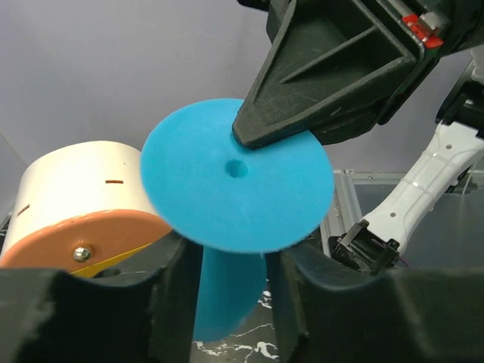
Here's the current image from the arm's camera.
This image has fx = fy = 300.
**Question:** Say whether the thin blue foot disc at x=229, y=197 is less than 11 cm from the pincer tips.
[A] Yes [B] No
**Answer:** A

